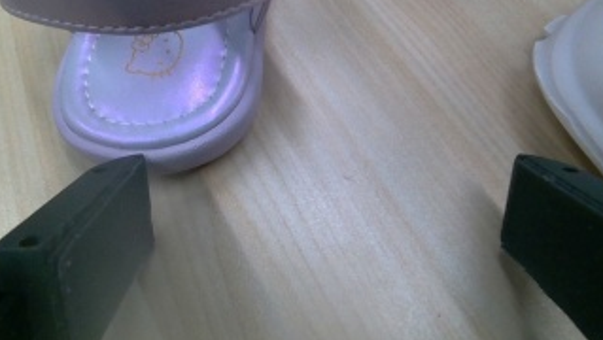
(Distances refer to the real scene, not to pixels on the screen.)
So how far is the spot at 23,29 from the spot at 447,76?
13.6 cm.

From where this photo was taken, how far away is the spot at 282,233?
10.1 cm.

What's the difference between how far the spot at 23,29 is and how far the spot at 293,186 is from the camera?
2.2 cm.

Depth to the spot at 447,76, please.
12.3 cm.

Tell me which of the spot at 34,142 and the spot at 592,272 is more distant from the lens.
The spot at 34,142.

